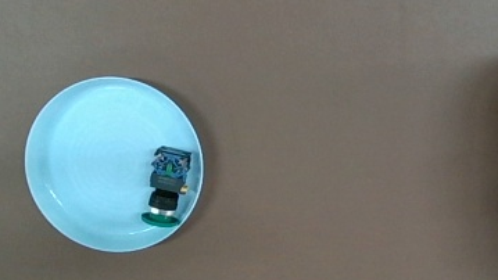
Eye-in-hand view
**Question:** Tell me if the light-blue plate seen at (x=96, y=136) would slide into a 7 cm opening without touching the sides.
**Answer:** no

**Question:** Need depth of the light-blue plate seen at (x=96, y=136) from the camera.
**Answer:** 0.565 m

